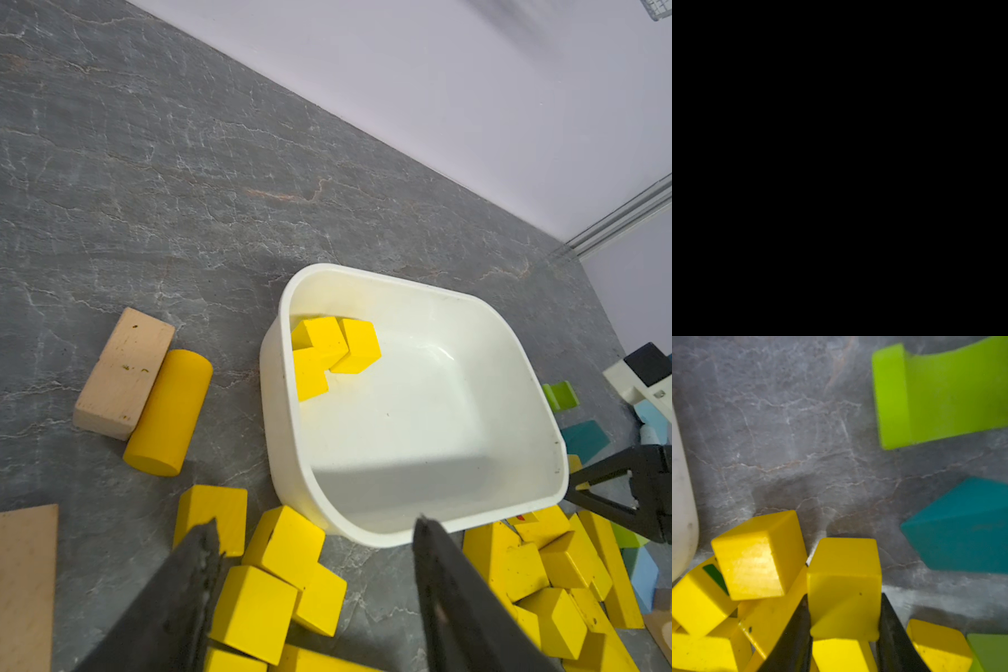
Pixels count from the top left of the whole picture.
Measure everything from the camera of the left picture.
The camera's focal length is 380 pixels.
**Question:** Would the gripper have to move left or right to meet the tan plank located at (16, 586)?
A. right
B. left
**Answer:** B. left

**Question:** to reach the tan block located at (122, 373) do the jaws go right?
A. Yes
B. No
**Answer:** B. No

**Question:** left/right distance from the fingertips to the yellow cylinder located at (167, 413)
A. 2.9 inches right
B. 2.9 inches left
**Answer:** B. 2.9 inches left

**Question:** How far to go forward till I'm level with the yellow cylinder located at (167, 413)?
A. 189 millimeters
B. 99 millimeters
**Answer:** B. 99 millimeters

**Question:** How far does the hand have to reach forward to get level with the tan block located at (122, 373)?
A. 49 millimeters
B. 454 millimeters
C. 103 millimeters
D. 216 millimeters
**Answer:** C. 103 millimeters

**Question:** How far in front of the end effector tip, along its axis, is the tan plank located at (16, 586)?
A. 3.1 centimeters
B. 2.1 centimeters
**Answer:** A. 3.1 centimeters

